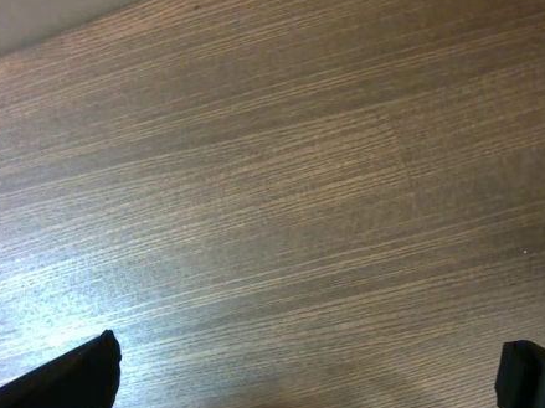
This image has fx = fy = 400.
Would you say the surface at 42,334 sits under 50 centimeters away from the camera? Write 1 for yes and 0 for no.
1

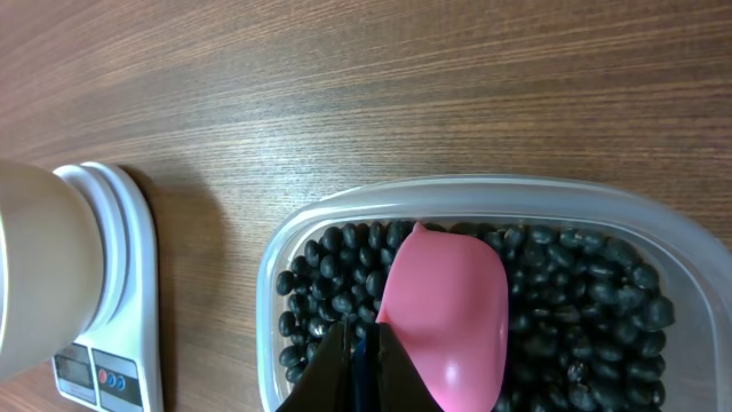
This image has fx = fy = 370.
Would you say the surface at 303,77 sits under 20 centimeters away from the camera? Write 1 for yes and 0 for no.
0

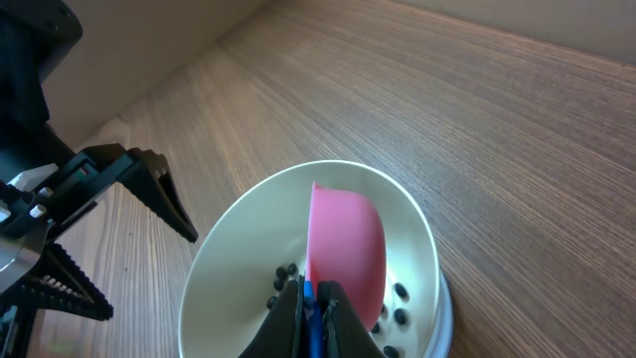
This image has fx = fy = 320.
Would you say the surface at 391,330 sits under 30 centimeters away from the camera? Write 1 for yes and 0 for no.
1

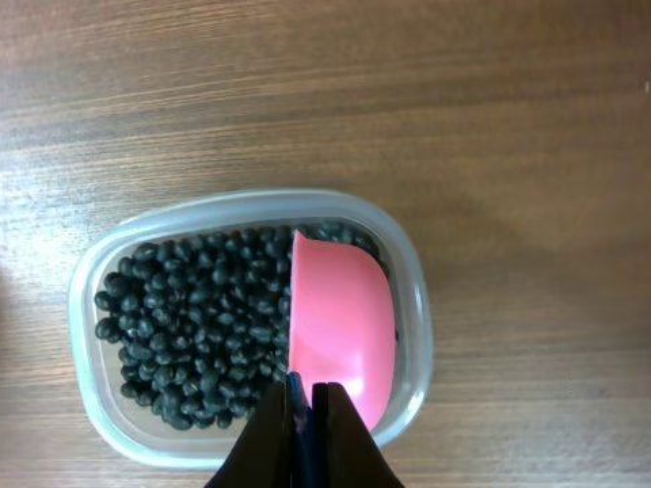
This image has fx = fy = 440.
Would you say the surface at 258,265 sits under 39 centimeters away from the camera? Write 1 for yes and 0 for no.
1

